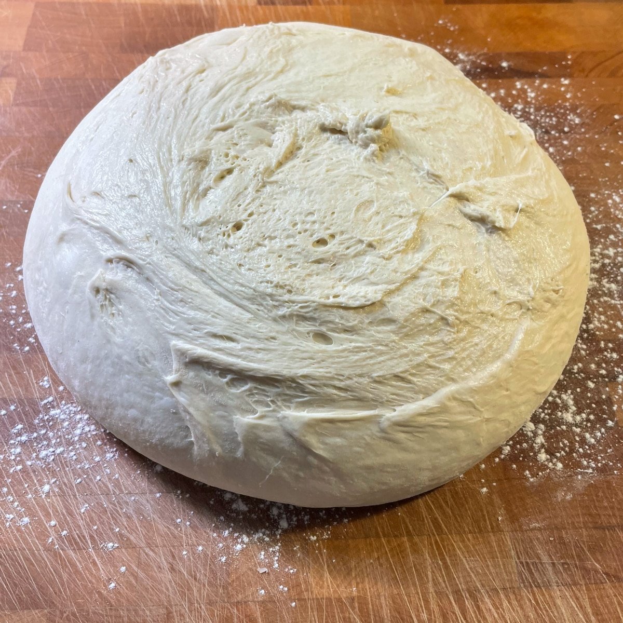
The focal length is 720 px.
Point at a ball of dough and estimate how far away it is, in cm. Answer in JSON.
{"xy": [307, 267], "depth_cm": 36.4}
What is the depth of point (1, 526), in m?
0.412
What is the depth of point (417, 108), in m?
0.413
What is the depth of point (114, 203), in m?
0.381
